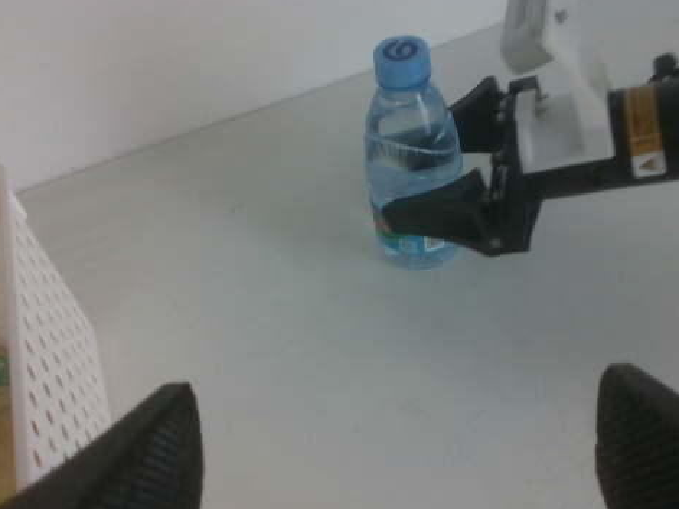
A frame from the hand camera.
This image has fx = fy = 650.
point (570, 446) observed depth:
14 inches
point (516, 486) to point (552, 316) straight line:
5 inches
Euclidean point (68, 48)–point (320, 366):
13 inches
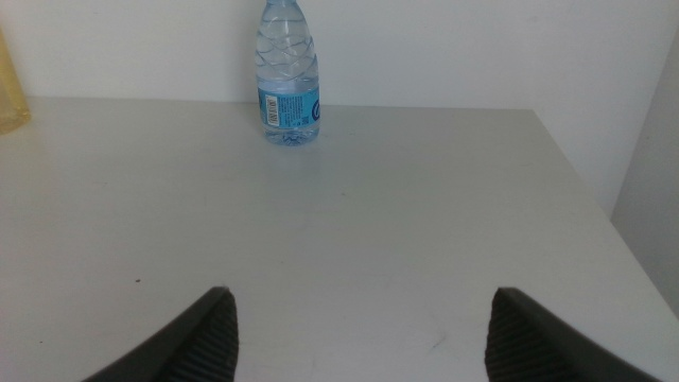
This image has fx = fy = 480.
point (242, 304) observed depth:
13 inches
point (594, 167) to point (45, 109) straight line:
29 inches
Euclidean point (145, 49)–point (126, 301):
16 inches
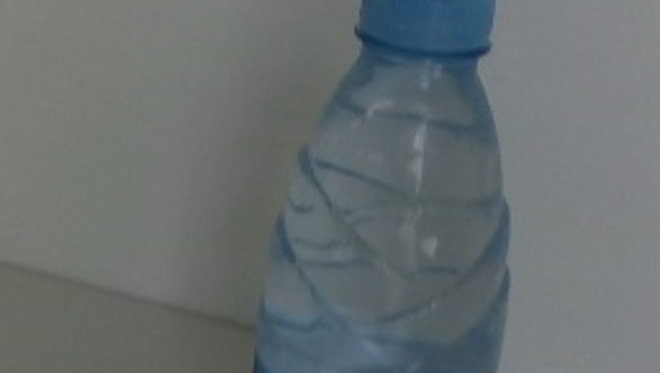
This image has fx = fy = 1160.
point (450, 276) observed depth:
12 inches
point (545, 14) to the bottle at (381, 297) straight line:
5 inches
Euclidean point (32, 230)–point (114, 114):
3 inches
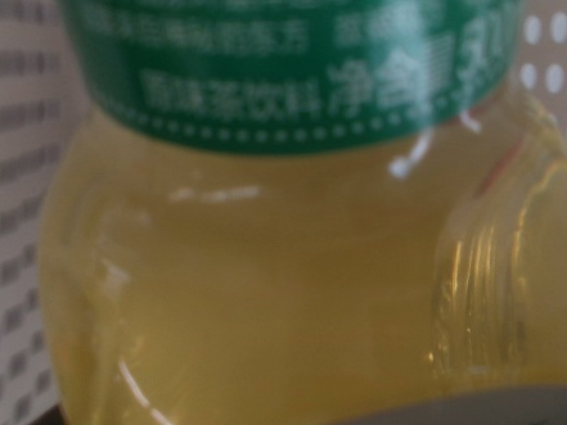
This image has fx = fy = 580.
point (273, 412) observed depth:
6 inches
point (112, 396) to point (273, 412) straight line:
3 inches
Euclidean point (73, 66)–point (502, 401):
9 inches
